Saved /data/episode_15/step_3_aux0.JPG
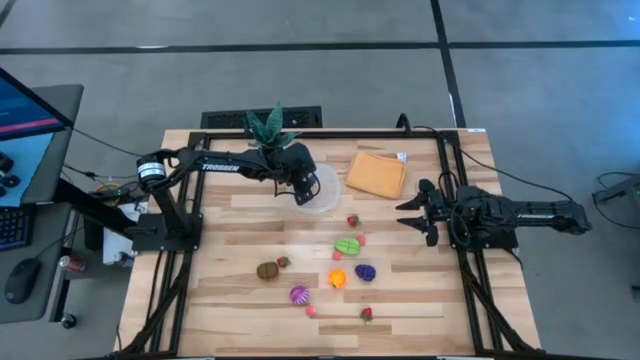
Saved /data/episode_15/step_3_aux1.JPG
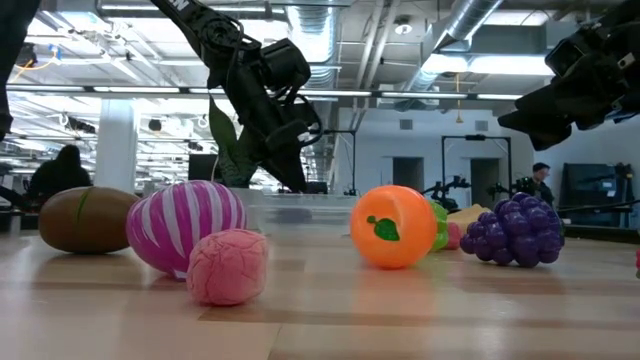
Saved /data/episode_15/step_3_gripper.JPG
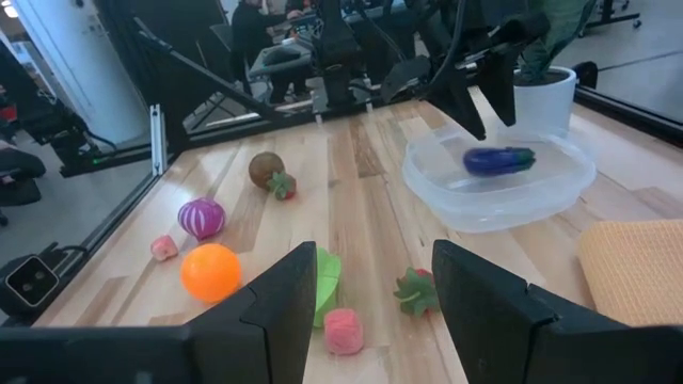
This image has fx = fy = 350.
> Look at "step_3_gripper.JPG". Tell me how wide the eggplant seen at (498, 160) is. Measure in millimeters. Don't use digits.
Thirty-one millimetres.
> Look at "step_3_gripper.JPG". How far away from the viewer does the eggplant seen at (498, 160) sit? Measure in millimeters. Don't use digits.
Three hundred ninety-two millimetres.
